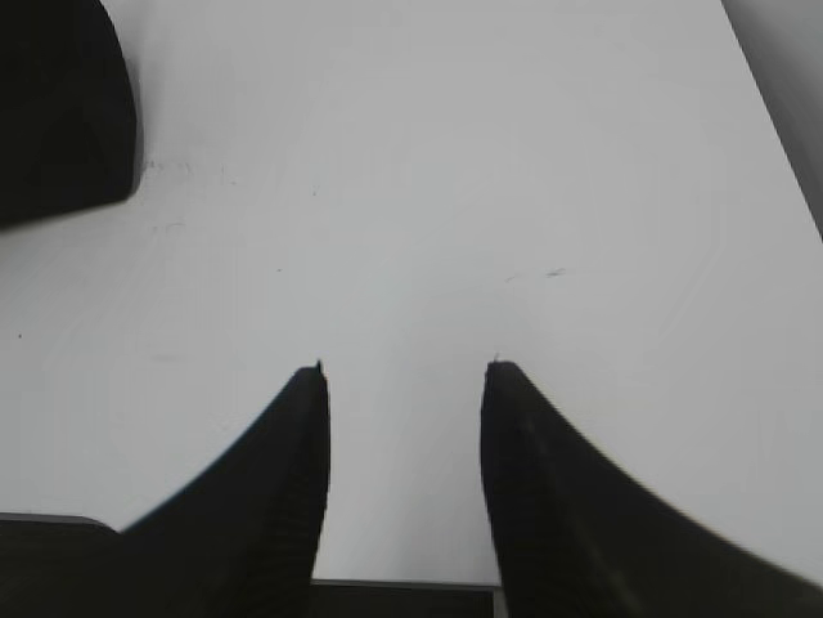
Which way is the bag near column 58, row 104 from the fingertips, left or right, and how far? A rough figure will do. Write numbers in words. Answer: left: eighteen centimetres
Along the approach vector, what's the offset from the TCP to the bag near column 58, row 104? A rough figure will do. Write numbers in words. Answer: twenty-five centimetres
